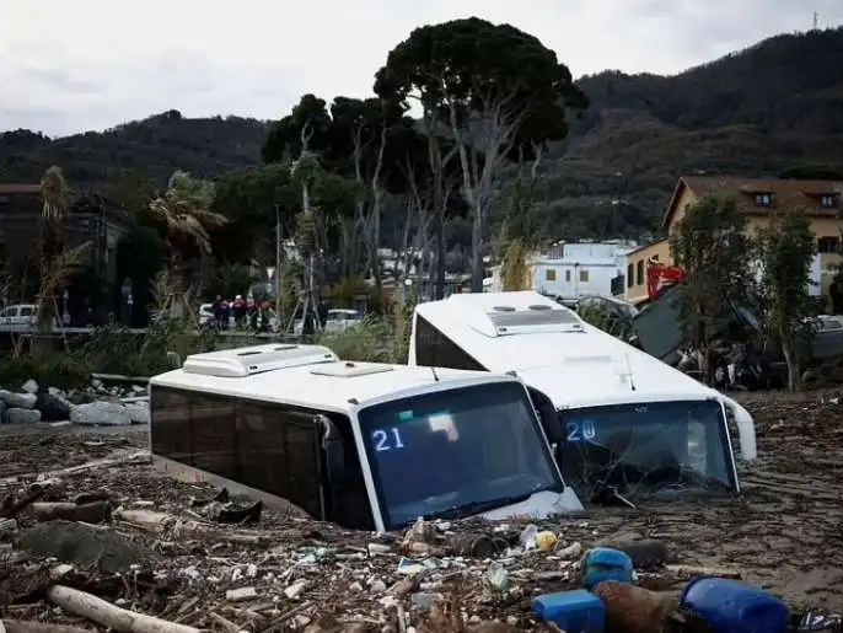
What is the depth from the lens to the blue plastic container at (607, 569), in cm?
615.2
